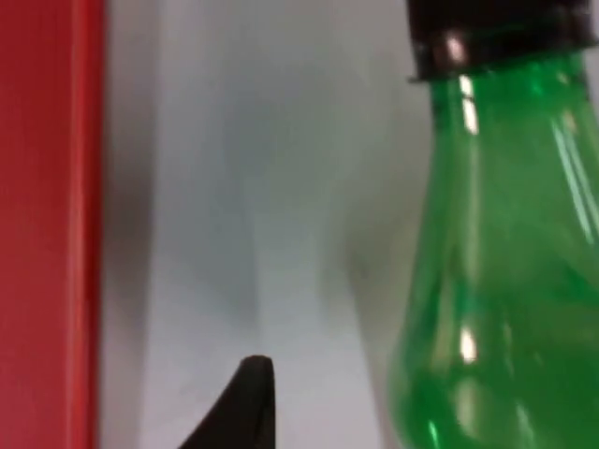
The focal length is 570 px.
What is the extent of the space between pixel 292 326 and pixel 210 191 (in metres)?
0.042

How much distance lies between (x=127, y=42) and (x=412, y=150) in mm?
72

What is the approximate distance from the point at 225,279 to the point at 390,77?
0.213 feet

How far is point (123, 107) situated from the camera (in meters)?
0.138

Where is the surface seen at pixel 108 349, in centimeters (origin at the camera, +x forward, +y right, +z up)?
(15.4, -5.1, -2.9)

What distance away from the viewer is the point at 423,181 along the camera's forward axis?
0.140m

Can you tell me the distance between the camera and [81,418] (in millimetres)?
154

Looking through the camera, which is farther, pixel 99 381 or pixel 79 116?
pixel 99 381

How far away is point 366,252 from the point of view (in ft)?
0.476

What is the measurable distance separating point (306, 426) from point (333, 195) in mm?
65

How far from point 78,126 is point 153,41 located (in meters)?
0.027

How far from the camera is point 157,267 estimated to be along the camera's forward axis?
14.8 cm

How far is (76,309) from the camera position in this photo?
14.8 centimetres

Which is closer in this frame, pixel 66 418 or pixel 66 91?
pixel 66 91

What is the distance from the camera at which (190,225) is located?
145 mm

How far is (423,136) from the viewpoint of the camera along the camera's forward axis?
0.451ft

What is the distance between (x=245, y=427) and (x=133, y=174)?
0.079 m

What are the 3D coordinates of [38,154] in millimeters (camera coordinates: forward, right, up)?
(138, -62, 21)

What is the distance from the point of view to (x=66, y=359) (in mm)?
152

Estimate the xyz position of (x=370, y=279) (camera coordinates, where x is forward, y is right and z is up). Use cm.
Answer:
(14.7, 1.9, -1.0)
